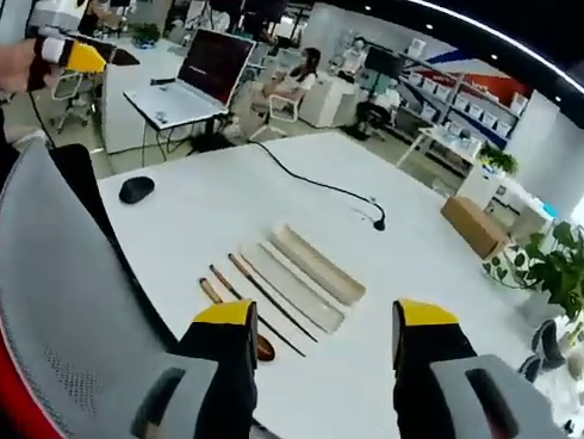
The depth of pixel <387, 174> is 106.0 cm.
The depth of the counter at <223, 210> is 58.8 cm.
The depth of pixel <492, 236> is 69.9 cm.
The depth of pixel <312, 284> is 49.5 cm.
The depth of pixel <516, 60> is 287.1 cm.
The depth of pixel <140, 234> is 45.4 cm.
